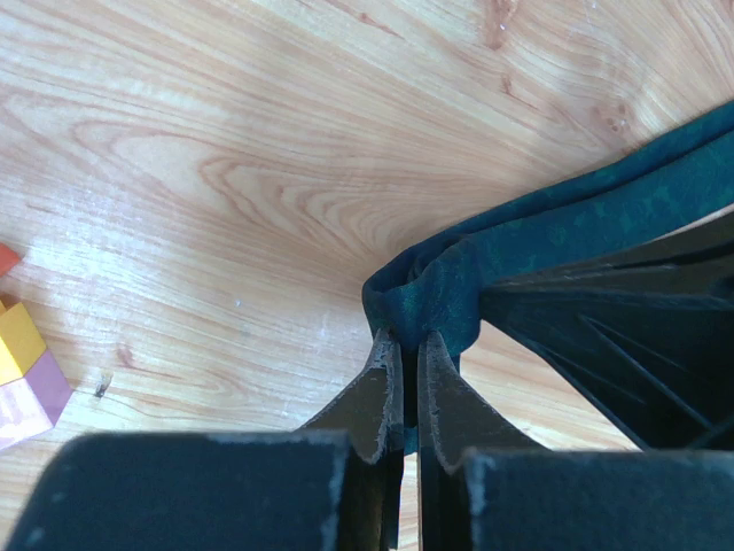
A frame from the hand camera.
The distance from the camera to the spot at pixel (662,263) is 5 inches.
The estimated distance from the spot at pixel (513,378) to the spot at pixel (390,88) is 6 inches.
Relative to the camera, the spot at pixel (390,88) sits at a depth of 9 inches.
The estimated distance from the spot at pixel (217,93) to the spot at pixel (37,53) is 2 inches.
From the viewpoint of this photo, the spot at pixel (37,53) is 7 inches away.
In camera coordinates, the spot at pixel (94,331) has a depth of 8 inches.
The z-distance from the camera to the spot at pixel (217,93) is 8 inches.
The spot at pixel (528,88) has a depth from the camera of 10 inches.
